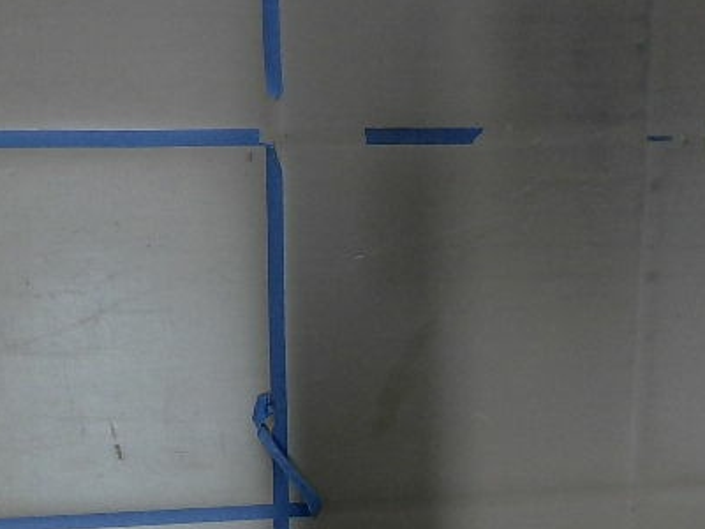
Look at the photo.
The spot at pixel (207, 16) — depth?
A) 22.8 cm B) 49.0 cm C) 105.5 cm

B

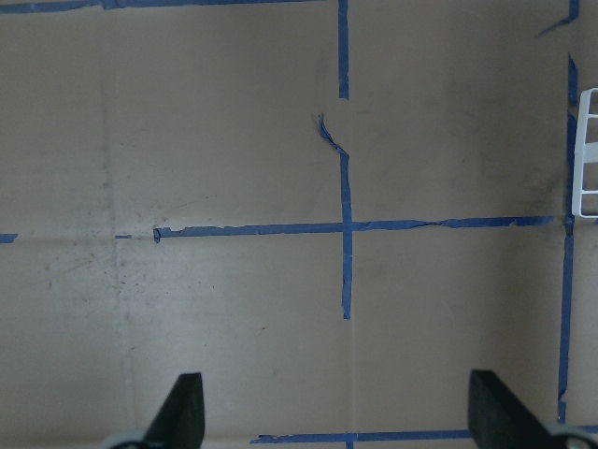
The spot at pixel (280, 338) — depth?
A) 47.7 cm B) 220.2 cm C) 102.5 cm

A

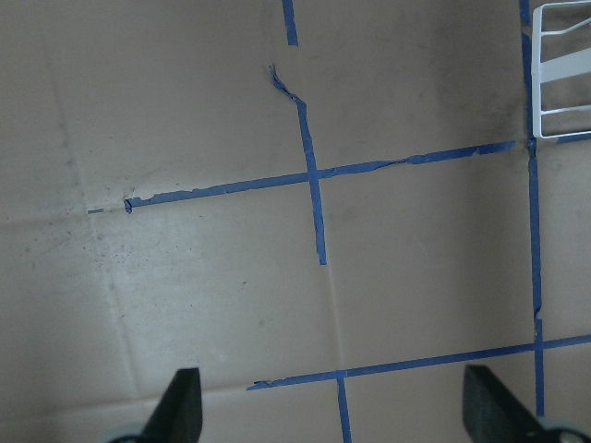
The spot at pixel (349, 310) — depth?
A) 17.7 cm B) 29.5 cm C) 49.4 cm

C

